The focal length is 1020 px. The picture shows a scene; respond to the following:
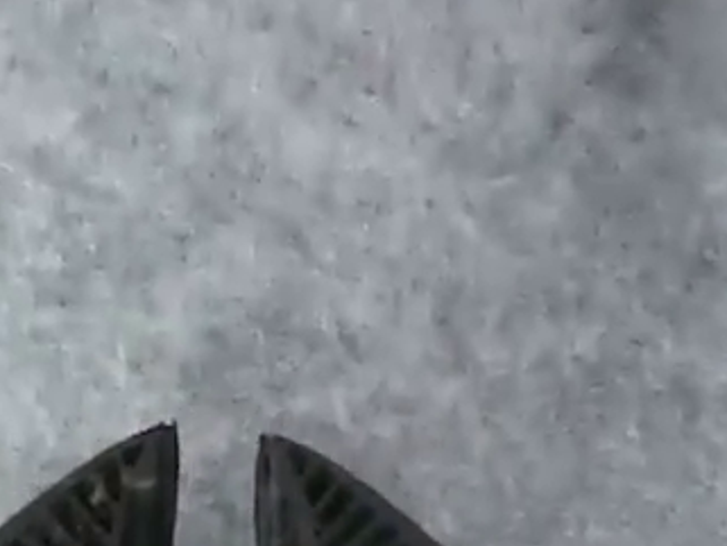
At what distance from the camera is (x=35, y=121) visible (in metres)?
0.154

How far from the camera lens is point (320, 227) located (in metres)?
0.160

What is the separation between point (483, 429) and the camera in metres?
0.159

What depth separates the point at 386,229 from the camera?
0.161 m

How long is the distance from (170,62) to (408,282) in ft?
0.167

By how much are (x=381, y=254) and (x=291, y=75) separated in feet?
0.105

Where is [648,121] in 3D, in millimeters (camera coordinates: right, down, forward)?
(46, -25, 171)

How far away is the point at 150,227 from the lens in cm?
15.5

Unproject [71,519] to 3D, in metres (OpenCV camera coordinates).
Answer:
(-0.034, 0.029, 0.115)

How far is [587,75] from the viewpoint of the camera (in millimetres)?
170

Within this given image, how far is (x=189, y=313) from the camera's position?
0.154 metres

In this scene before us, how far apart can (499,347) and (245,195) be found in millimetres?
46

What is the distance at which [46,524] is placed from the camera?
0.375 feet

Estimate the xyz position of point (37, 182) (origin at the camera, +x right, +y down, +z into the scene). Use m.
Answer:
(-0.050, -0.014, 0.153)

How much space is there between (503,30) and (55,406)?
0.093 metres

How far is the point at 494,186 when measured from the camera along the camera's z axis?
0.165m

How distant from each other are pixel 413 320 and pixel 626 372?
3.5 cm
